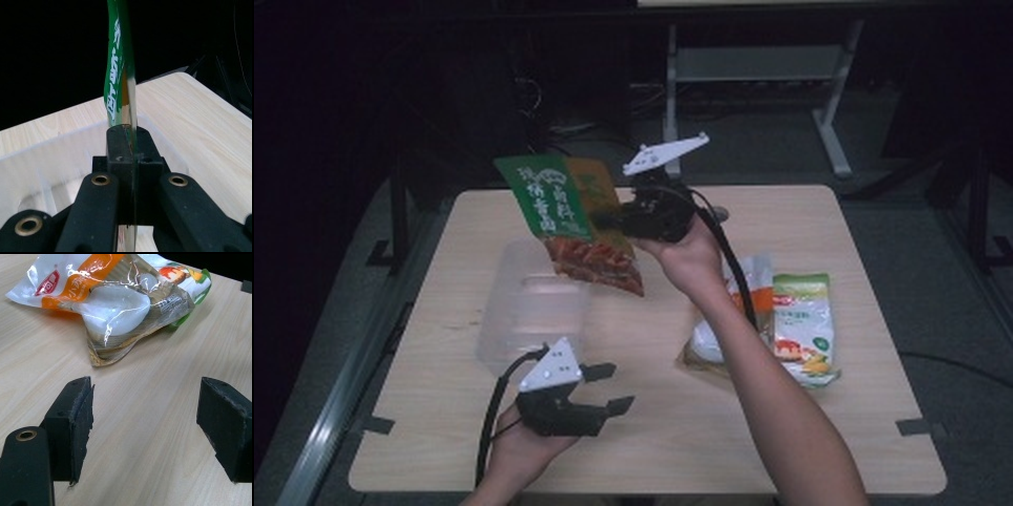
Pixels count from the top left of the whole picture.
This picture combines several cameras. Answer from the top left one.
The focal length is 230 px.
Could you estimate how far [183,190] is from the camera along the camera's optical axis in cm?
6.7

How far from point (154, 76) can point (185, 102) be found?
0.811 m

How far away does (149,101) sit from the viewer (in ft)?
1.694

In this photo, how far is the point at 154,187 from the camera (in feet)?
0.250

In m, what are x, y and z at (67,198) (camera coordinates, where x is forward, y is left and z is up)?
(0.348, 0.091, -0.112)

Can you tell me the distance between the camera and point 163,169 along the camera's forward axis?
77 mm

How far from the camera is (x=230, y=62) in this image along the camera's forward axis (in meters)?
1.358

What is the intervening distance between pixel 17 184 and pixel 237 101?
1386mm

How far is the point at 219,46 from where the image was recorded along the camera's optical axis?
4.326 ft

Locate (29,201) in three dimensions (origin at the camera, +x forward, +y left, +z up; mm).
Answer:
(343, 150, -118)

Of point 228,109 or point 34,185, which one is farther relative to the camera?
point 228,109

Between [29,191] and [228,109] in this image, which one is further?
[228,109]

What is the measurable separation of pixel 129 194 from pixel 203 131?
39.5 cm

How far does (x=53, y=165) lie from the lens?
0.339m

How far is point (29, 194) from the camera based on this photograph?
0.347 metres

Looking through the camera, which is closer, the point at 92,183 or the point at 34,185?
the point at 92,183

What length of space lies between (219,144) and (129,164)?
0.384 m
